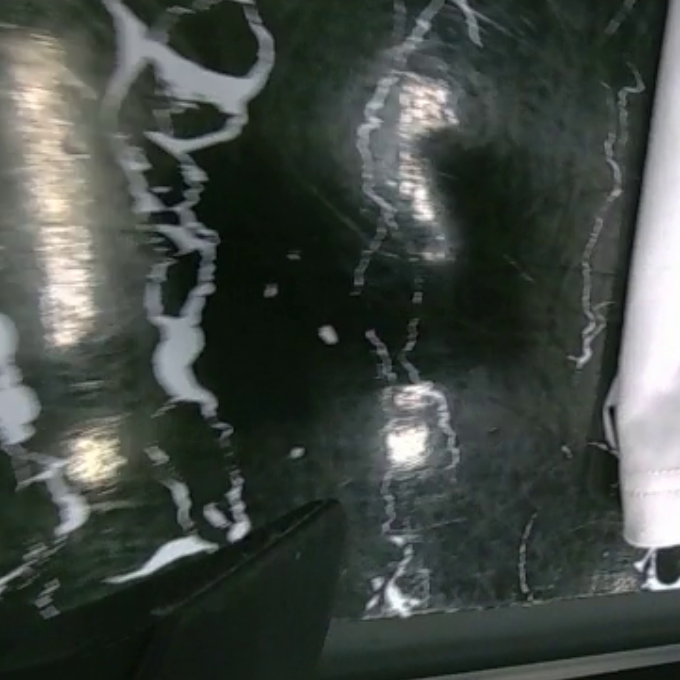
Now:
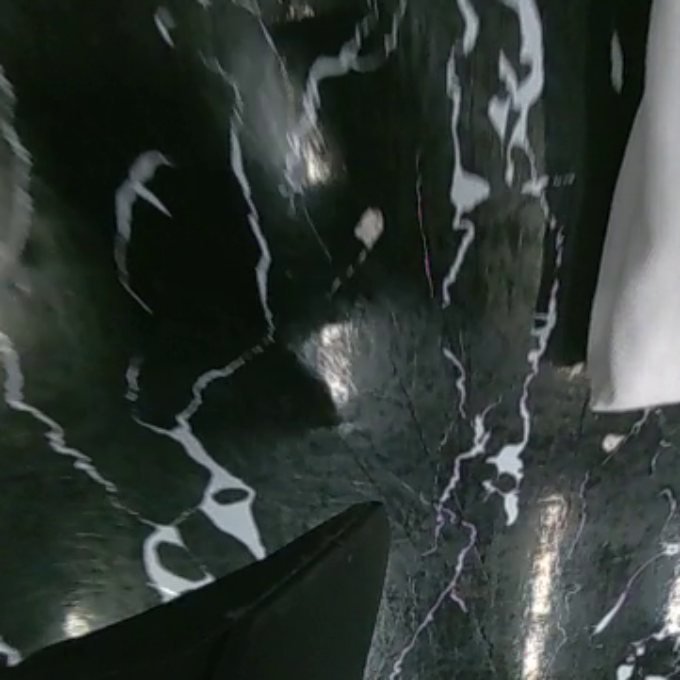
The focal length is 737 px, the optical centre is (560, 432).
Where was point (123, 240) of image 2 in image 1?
out of view
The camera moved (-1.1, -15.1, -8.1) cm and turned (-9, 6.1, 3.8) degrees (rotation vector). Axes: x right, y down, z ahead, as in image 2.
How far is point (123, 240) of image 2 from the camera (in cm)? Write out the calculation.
Match in image 1: out of view, so can't triangulate
Estimated depth ≈ 12.3 cm
